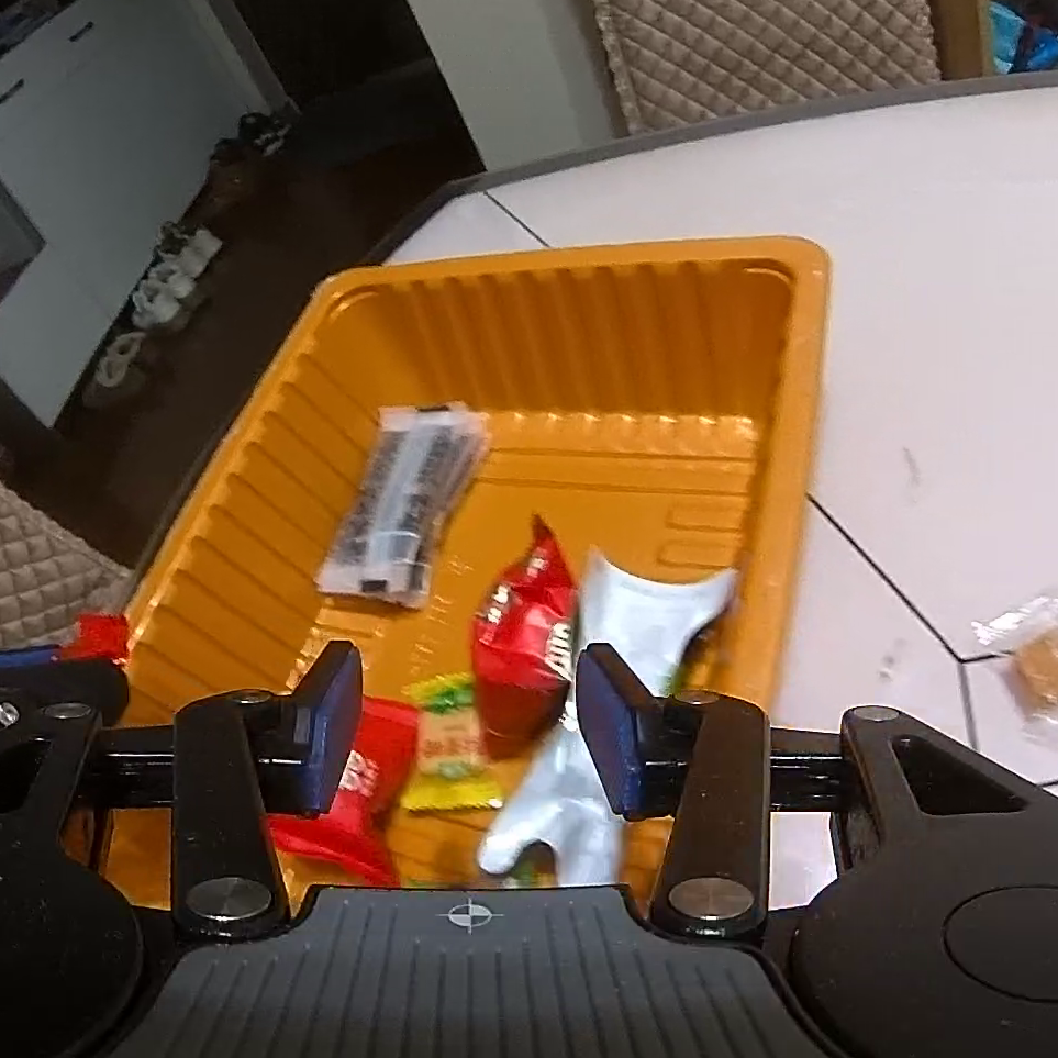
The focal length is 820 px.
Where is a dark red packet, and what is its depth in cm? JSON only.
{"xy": [522, 634], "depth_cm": 24.2}
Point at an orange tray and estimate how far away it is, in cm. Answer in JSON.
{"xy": [644, 386], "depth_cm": 32.2}
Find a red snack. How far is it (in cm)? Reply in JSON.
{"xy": [381, 758], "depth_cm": 25.2}
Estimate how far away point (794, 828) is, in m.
0.21
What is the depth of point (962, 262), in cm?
31.7
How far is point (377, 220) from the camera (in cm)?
211.9
